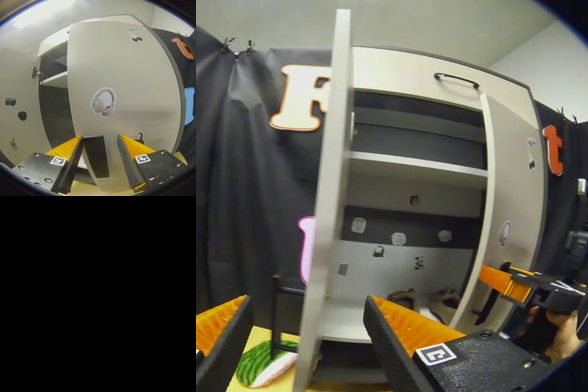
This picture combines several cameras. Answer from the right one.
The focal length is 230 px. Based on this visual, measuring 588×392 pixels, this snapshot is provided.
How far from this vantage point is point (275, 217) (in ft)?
2.212

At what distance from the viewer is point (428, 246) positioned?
70.8 cm

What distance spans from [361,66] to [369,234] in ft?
1.723

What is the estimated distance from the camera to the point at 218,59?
0.573 metres

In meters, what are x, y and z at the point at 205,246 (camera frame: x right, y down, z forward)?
(-0.676, 0.225, 0.606)

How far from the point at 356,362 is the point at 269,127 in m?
0.967

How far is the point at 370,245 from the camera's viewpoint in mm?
675

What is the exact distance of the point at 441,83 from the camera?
474 mm

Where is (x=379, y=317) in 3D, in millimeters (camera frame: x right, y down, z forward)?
(-1, 82, 118)

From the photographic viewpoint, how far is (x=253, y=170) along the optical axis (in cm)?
66.6

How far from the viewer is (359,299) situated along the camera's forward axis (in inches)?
26.30

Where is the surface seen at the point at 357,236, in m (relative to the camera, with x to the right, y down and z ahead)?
(-0.101, 0.140, 0.668)

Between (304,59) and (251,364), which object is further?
(304,59)

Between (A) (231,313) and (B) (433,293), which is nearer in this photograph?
(A) (231,313)

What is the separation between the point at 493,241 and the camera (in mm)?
452

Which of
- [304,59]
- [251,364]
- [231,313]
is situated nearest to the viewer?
[231,313]

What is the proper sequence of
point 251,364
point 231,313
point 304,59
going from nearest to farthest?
point 231,313, point 251,364, point 304,59

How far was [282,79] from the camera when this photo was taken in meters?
0.687

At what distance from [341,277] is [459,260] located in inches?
15.83

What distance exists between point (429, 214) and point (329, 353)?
23.96 inches

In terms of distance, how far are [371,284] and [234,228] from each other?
0.530 meters

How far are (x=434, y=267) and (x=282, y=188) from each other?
1.943 feet
